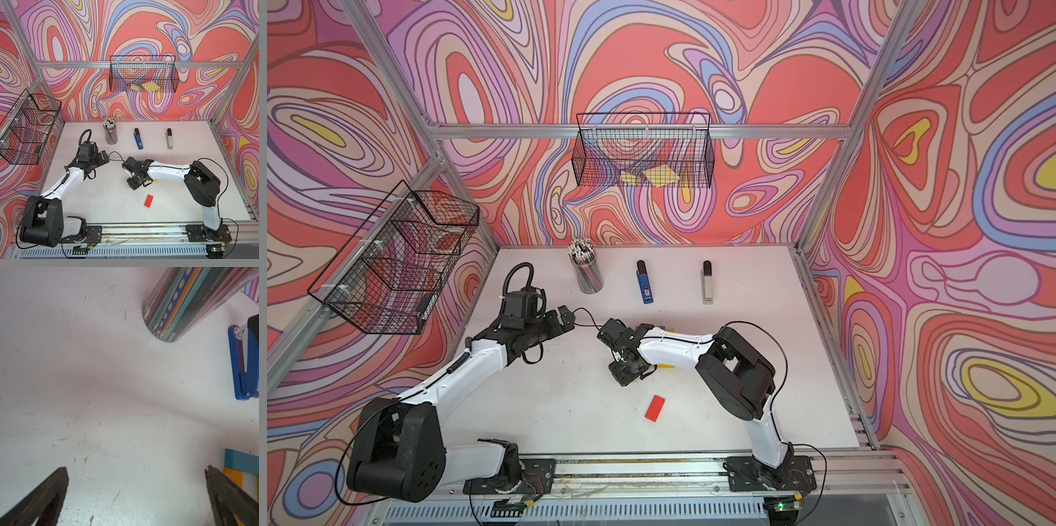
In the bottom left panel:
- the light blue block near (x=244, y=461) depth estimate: 9.4 in
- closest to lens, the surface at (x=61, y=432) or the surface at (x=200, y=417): the surface at (x=61, y=432)
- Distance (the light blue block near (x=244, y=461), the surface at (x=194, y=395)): 5.4 in
